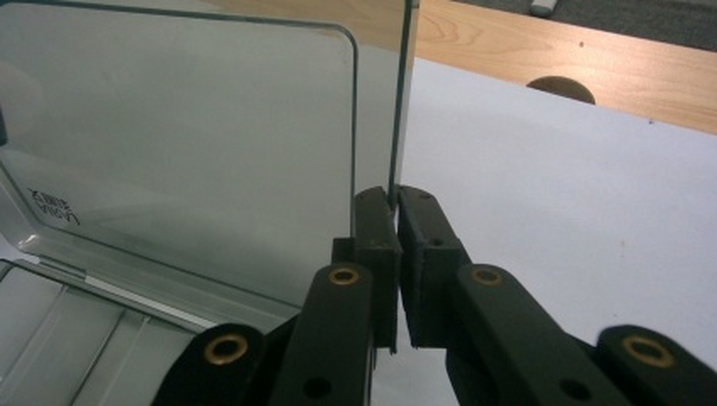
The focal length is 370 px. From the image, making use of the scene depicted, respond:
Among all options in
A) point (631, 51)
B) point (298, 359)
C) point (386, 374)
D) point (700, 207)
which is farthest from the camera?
point (631, 51)

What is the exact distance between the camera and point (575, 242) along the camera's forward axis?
19.4 centimetres

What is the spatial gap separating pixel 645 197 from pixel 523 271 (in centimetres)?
8.3

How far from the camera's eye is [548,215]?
0.665ft

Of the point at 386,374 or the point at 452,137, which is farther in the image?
the point at 452,137

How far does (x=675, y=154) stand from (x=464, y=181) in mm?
121

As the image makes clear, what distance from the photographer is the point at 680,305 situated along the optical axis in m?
0.174

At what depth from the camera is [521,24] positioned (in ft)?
0.994

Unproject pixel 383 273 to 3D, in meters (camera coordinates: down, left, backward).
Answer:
(0.015, -0.005, -0.077)

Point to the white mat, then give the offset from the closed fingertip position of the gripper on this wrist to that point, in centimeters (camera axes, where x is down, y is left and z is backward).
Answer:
[575,185], offset (-1.6, -11.6, -9.7)

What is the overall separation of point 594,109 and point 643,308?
0.124 m

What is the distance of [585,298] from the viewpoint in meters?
0.180

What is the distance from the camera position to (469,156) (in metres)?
0.227

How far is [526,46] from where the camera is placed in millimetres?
291

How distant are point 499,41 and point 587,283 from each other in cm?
20.5

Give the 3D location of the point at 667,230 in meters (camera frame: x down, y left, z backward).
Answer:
(0.015, -0.162, -0.191)

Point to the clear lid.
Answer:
[186, 144]

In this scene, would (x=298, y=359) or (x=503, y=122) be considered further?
(x=503, y=122)

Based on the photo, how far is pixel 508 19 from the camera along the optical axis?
307mm
